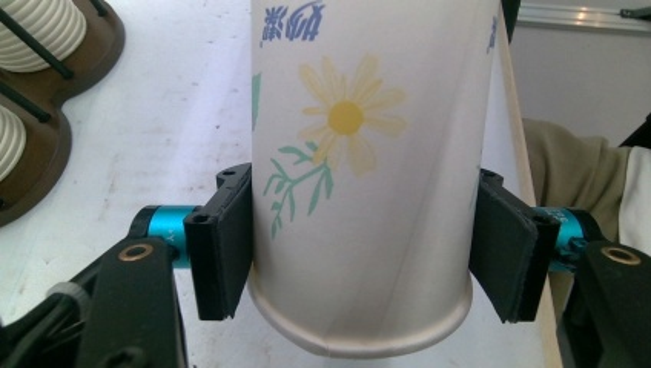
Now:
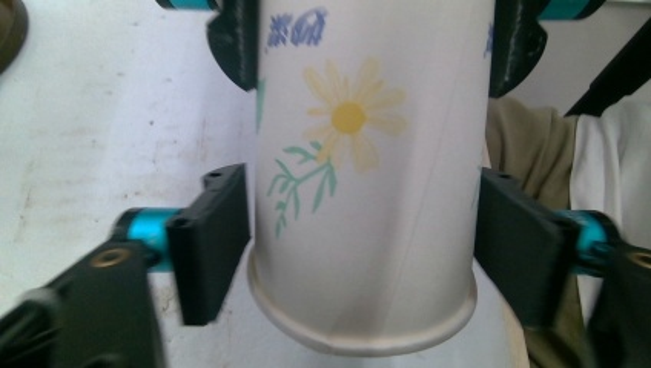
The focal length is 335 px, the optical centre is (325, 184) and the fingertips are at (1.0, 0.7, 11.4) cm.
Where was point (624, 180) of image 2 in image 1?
out of view
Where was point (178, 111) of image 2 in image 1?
[241, 117]
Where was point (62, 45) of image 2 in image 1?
[149, 58]
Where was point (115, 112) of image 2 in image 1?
[188, 116]
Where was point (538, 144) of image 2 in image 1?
[584, 172]
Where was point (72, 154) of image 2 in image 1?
[150, 149]
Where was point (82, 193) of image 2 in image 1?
[155, 184]
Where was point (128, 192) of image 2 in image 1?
[193, 185]
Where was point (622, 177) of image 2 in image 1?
out of view
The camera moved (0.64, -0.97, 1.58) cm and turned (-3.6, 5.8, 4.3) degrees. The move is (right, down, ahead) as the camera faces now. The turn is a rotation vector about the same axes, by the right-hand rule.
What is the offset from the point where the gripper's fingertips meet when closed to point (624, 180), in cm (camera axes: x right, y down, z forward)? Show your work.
Match in image 1: out of view, so can't triangulate
Estimated depth ≈ 25.6 cm
Right of the camera ≈ 23.1 cm
Down from the camera ≈ -0.3 cm
From the fingertips = (right, down, depth) − fingertips = (23.1, -0.3, 25.6) − (1.0, 0.7, 11.4) = (22.1, -1.0, 14.2) cm
Between the fingers? no
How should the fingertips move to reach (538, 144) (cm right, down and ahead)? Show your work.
Match in image 1: (584, 172)
Lens distortion: small
Without the rotation = (584, 172) rotated by (3.6, -5.8, -4.3) degrees = (533, 135)
Disparity in y = 135 − 144 = -9 px, too small to triangulate
Estimated depth ≈ 29.7 cm
Right of the camera ≈ 19.1 cm
Down from the camera ≈ -3.5 cm
From the fingertips = (right, down, depth) − fingertips = (19.1, -3.5, 29.7) − (1.0, 0.7, 11.4) = (18.1, -4.2, 18.3) cm
Between the fingers? no
